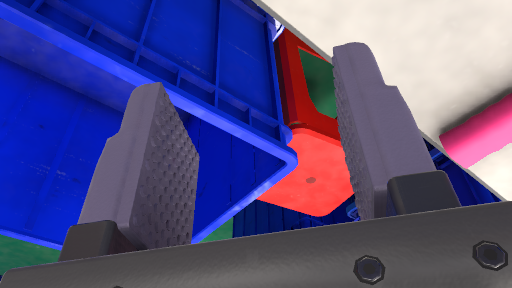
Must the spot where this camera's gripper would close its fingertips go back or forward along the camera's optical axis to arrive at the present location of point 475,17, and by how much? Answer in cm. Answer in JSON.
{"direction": "forward", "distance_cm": 17.4}

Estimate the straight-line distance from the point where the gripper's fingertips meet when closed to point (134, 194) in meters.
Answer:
0.06

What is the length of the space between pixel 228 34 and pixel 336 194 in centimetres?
54.2

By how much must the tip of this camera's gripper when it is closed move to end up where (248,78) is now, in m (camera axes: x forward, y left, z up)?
(0.407, 0.011, 0.079)

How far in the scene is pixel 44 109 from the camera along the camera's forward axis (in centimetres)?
74.7

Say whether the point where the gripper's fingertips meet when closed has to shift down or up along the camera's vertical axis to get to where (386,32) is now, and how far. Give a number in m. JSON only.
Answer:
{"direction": "up", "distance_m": 0.078}

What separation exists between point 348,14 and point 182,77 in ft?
0.70

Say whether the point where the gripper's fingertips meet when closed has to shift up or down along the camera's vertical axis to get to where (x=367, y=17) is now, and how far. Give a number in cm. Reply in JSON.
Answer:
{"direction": "up", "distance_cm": 8.7}

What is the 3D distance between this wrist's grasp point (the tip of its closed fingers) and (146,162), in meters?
0.04

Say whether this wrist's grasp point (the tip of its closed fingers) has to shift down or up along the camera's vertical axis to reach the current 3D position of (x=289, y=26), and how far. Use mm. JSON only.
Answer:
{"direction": "up", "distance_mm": 82}

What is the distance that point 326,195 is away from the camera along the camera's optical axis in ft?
3.17

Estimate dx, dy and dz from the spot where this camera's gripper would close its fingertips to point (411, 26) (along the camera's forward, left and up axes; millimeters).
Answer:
(179, -124, 82)

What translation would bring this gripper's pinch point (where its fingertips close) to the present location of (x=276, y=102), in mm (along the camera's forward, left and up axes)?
(399, -28, 45)

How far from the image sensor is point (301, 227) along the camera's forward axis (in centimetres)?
129.5

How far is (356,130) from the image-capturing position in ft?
0.29

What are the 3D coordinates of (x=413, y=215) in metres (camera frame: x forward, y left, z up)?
(0.065, -0.026, -0.012)

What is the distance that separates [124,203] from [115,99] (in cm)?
80.3

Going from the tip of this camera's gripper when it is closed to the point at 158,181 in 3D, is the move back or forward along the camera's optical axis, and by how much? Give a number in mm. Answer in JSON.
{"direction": "back", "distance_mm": 25}

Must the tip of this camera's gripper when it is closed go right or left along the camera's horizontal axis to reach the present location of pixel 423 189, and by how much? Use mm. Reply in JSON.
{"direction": "right", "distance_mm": 31}

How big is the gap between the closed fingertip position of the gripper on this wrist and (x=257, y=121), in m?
0.36
